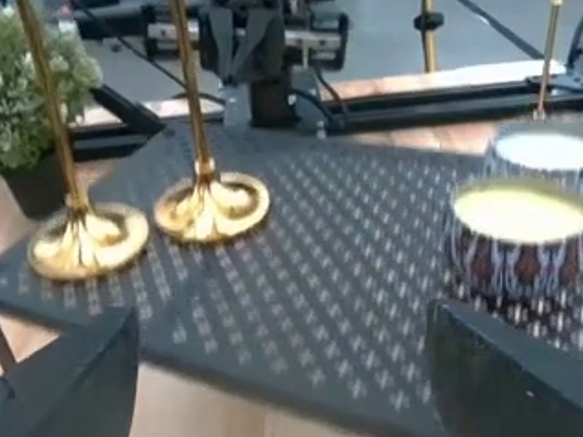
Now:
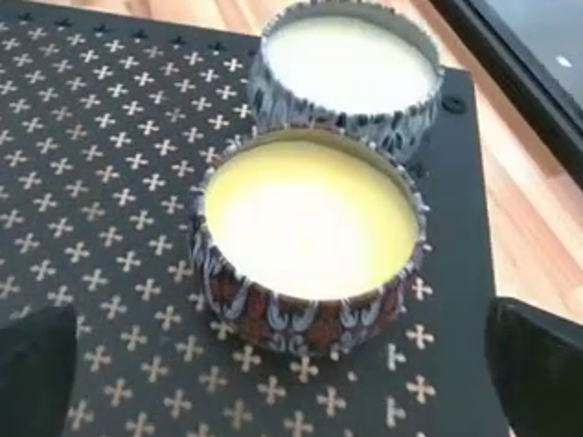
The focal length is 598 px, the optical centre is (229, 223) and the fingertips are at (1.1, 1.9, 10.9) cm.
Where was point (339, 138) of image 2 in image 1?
[541, 181]
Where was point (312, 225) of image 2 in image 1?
[521, 215]
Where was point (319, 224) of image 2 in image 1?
[525, 215]
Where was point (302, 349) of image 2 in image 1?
[514, 283]
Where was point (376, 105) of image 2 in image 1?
[569, 168]
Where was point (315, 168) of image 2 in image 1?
[526, 195]
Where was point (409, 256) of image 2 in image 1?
out of view
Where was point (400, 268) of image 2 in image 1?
[578, 231]
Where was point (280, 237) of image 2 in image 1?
[500, 218]
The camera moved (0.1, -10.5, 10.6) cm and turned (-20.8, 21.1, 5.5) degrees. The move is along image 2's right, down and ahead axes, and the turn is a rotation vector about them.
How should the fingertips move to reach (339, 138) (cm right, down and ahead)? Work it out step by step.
In image 1: (541, 181)
Lens distortion: small
Without the rotation = (541, 181) rotated by (20.8, -21.1, -5.5) degrees = (296, -57)
Shift in y = -57 − 138 = -195 px
Pixels from centre = -57 − 223 = -280 px
Depth = (focal length × move down − pixels from centre × move ahead) / shift = (598 × (-10.5) − (-280) × 10.6) / (-195) = (-6279 − (-2968)) / (-195) = -3311 / (-195) = 17.0 cm
Right of the camera = (x − centre x) × depth / focal length = (339 − 229) × 17.0 / 598 = 3.1 cm
Down from the camera = (y − centre y) × depth / focal length = (138 − 223) × 17.0 / 598 = -2.4 cm
From the fingertips = (right, down, depth) − fingertips = (3.1, -2.4, 17.0) − (1.1, 1.9, 10.9) = (2.0, -4.3, 6.1) cm
Between the fingers? no
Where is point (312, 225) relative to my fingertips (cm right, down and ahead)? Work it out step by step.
In image 1: (521, 215)
Lens distortion: small
Without the rotation = (521, 215) rotated by (20.8, -21.1, -5.5) degrees = (278, -20)
Shift in y = -20 − 225 = -245 px
Pixels from centre = -20 − 223 = -243 px
Depth = (focal length × move down − pixels from centre × move ahead) / shift = (598 × (-10.5) − (-243) × 10.6) / (-245) = (-6279 − (-2575.8)) / (-245) = -3703.2 / (-245) = 15.1 cm
Right of the camera = (x − centre x) × depth / focal length = (312 − 229) × 15.1 / 598 = 2.1 cm
Down from the camera = (y − centre y) × depth / focal length = (225 − 223) × 15.1 / 598 = 0.1 cm
From the fingertips = (right, down, depth) − fingertips = (2.1, 0.1, 15.1) − (1.1, 1.9, 10.9) = (1.0, -1.8, 4.2) cm
Between the fingers? no
